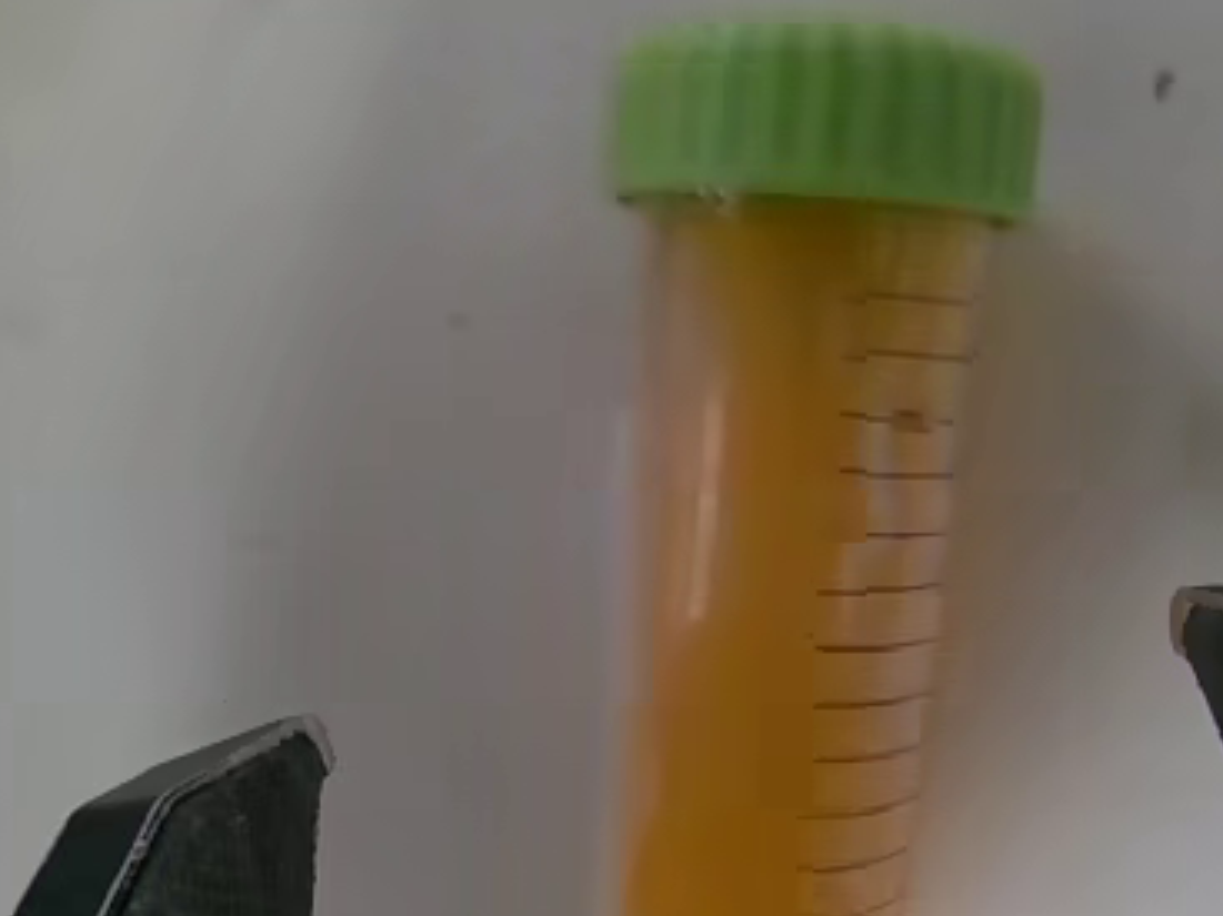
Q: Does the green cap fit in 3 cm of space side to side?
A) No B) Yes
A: B) Yes
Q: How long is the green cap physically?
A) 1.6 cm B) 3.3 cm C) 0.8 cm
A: B) 3.3 cm
